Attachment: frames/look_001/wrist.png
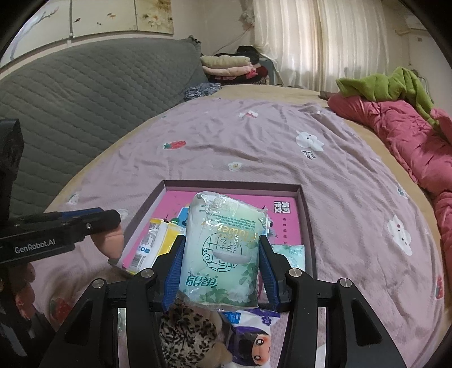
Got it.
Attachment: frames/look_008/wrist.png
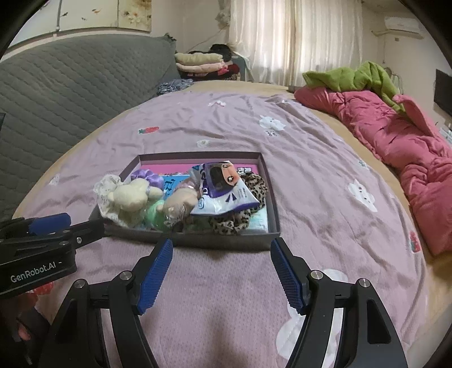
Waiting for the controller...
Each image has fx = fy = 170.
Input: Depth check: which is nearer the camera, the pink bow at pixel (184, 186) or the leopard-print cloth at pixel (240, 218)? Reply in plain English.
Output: The leopard-print cloth sits closer.
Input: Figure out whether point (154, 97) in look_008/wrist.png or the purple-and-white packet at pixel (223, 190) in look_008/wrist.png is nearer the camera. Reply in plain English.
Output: It looks like the purple-and-white packet at pixel (223, 190) in look_008/wrist.png is nearer.
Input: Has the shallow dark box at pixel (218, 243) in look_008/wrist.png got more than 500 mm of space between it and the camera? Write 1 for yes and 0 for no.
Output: 0
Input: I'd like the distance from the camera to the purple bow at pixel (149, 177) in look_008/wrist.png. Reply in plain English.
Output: Somewhere near 262 mm.
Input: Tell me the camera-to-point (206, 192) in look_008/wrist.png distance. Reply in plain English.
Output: I'd say 213 mm.
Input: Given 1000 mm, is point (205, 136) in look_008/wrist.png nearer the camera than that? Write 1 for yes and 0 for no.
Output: 1
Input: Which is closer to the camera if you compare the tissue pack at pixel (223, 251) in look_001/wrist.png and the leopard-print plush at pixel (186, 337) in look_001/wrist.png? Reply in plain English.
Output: The tissue pack is closer to the camera.
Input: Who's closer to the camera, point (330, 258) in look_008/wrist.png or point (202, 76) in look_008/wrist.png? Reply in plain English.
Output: Point (330, 258) in look_008/wrist.png is in front.
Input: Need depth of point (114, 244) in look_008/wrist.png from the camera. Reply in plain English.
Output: Roughly 228 mm.
